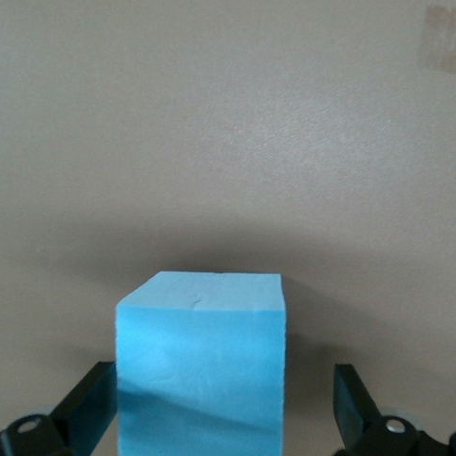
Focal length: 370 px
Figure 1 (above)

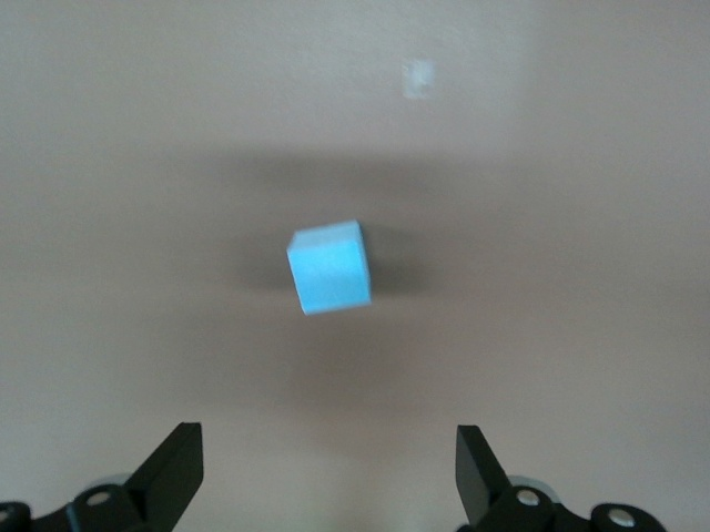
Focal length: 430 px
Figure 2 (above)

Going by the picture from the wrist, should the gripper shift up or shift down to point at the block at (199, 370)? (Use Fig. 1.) Up
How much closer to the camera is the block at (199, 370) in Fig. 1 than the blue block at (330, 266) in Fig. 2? 24.6 cm
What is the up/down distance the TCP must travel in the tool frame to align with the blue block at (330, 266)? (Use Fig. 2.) Up 4.7 cm
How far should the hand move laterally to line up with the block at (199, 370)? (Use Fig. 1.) Left 0.7 cm
